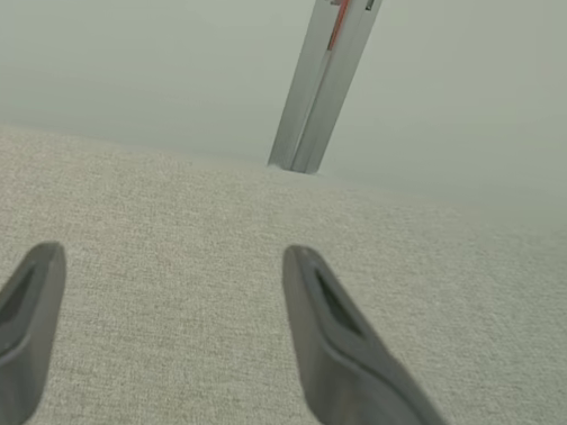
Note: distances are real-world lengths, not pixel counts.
[INFO] distance from pixel (113, 364) to pixel (401, 310): 17.2 centimeters
[INFO] pixel (200, 206) depth from viewpoint: 37.3 centimeters
[INFO] nearer the camera, pixel (376, 14) or pixel (401, 310): pixel (401, 310)
[INFO] deeper object, pixel (285, 394) vs pixel (113, 166): pixel (113, 166)
[INFO] pixel (113, 364) depth estimate: 23.2 centimeters
[INFO] pixel (374, 198) depth (from camera): 47.5 centimeters
[INFO] dist pixel (285, 394) to pixel (376, 14): 58.9 centimeters
[INFO] point-to-point distance pixel (113, 166)–pixel (200, 206): 8.0 centimeters
